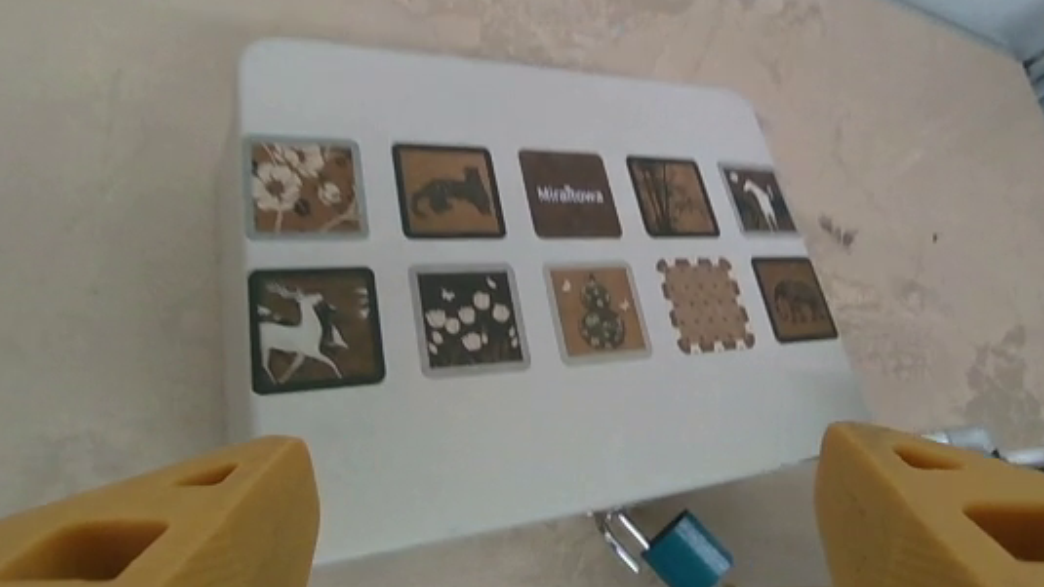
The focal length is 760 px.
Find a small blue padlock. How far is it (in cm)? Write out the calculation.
Location: (685, 554)
Edges: (647, 564), (684, 511)
Apparent span = √((684 - 647)² + (564 - 511)²) = 65 px
True span ≈ 2.4 cm
Distance from the camera = focal length × true span / apparent span = 760 × 2.4 / 65 = 28.1 cm
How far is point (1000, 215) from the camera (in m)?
0.60
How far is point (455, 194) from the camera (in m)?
0.28
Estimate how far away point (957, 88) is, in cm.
67.5
